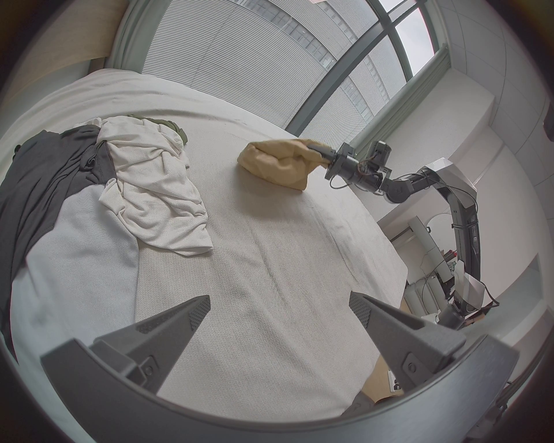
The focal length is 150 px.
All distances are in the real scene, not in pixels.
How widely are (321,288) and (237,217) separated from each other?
8.35 inches

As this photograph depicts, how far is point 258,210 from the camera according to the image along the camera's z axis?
1.013 ft

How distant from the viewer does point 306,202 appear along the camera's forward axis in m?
0.461

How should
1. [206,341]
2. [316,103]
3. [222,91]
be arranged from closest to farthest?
[206,341]
[222,91]
[316,103]

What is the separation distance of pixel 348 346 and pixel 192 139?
575mm

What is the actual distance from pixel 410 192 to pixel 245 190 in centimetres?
42.0

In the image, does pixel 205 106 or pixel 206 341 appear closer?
pixel 206 341

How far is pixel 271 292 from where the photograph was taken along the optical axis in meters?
0.212

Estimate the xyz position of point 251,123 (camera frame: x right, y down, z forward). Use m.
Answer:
(-0.139, -0.526, 0.707)

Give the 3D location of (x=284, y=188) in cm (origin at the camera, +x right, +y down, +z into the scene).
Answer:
(2.1, -9.6, 43.2)

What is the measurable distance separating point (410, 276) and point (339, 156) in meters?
2.615

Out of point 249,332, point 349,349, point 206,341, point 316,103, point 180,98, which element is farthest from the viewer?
point 316,103

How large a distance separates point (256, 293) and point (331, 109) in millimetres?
1640

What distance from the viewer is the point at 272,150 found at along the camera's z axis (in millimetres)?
328

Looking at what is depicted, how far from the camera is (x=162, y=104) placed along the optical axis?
327mm

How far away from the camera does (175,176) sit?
0.190 meters

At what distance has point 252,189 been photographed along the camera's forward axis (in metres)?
0.340

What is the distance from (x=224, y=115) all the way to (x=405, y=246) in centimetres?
273.7

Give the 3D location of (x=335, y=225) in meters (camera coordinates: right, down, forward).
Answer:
(0.191, 0.014, 0.473)

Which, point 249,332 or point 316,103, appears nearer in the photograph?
point 249,332

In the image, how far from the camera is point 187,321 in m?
0.064

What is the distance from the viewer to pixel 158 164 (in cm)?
17.7
